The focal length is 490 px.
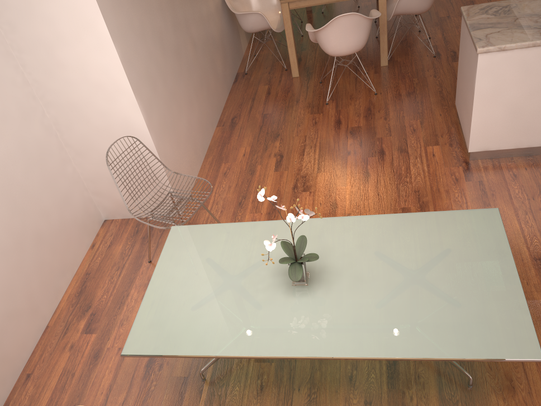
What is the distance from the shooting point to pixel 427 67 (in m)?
5.20

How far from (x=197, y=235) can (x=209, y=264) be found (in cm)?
28

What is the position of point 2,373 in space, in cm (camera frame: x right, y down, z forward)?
(-165, 104, 292)

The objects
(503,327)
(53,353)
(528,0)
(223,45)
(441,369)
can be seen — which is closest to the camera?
(503,327)

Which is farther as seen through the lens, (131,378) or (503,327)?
(131,378)

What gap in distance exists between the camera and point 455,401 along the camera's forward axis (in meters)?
2.42

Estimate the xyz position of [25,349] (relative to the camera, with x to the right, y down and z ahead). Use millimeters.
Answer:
(-1604, 957, 3125)

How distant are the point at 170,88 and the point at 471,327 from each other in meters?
2.91

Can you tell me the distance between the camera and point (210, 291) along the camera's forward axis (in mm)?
2548

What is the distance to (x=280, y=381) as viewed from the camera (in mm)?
2686

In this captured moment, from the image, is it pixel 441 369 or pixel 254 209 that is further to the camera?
pixel 254 209

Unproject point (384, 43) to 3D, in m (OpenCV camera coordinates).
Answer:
(1.17, -1.62, 5.26)

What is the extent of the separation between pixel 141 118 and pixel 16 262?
1272 mm

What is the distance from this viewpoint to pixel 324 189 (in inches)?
156

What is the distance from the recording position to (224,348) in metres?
2.25

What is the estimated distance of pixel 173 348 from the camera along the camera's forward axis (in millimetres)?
2304

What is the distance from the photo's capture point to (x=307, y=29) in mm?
4663

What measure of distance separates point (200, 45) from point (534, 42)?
2.83 metres

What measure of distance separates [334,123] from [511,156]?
156 cm

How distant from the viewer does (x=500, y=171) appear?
3.73 meters

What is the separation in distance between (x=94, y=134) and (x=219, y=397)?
211 cm

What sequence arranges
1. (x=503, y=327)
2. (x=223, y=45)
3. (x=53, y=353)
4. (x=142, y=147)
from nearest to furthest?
(x=503, y=327), (x=53, y=353), (x=142, y=147), (x=223, y=45)

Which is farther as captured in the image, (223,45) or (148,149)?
(223,45)
